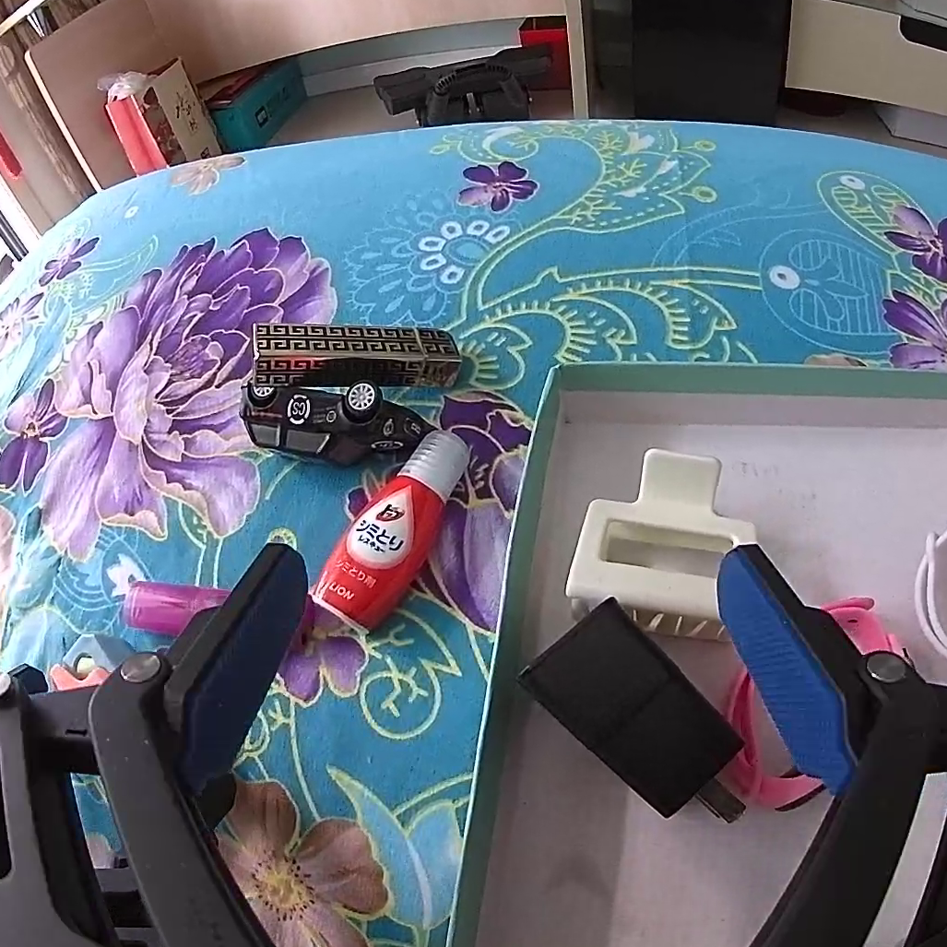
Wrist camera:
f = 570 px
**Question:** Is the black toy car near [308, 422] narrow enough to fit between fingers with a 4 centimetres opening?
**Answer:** yes

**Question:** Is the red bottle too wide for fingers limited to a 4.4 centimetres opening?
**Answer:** no

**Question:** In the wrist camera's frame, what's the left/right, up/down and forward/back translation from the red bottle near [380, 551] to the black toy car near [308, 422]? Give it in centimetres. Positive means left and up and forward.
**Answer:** [3.1, 3.9, 2.3]

